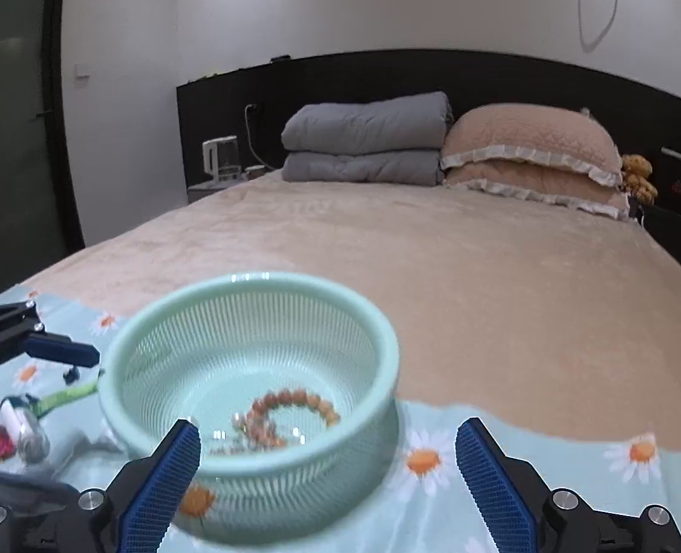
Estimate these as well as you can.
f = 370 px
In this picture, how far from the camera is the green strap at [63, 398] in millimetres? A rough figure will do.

Looks like 276 mm.

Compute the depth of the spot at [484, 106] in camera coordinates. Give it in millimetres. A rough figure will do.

The spot at [484, 106] sits about 1301 mm away.

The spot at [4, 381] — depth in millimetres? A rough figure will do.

About 299 mm.

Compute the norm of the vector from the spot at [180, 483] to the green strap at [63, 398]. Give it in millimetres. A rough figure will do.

299 mm or so.

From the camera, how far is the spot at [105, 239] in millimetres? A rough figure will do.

Roughly 1782 mm from the viewpoint.

